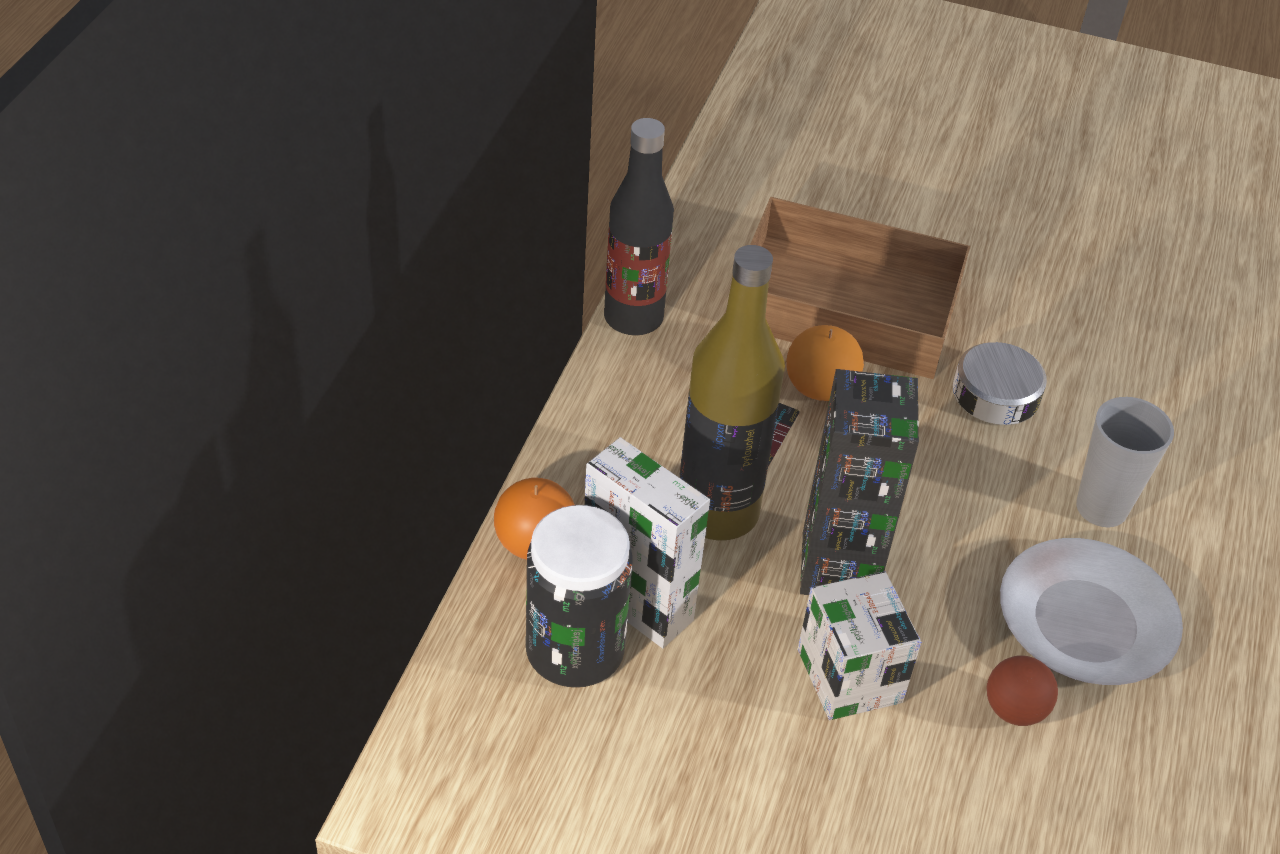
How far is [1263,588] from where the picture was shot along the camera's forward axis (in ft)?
4.956

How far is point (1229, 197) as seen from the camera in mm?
1883

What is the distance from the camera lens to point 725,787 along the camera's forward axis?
134.3cm

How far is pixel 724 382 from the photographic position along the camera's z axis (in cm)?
137.3

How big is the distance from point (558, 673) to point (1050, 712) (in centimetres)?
39.9

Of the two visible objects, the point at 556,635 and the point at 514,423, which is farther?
the point at 514,423

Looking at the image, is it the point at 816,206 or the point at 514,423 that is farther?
the point at 514,423

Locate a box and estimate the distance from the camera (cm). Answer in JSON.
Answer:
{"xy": [653, 535], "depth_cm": 134.0}

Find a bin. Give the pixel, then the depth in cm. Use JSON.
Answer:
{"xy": [861, 283], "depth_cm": 174.8}

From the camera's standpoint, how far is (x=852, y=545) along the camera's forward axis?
1420 millimetres

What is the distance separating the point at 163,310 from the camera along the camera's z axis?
134.7cm

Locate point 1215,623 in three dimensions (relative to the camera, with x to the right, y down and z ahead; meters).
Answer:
(0.500, 0.171, 1.481)

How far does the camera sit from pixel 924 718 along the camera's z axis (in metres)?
1.398

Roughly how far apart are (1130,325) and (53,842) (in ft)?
3.712

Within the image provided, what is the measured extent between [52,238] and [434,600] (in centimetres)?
125.1

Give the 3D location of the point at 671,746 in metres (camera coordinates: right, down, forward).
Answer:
(0.025, 0.256, 1.366)

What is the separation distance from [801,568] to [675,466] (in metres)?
0.160

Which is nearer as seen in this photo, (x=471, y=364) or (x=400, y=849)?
(x=400, y=849)

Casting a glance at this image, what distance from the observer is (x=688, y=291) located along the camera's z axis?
68.08 inches
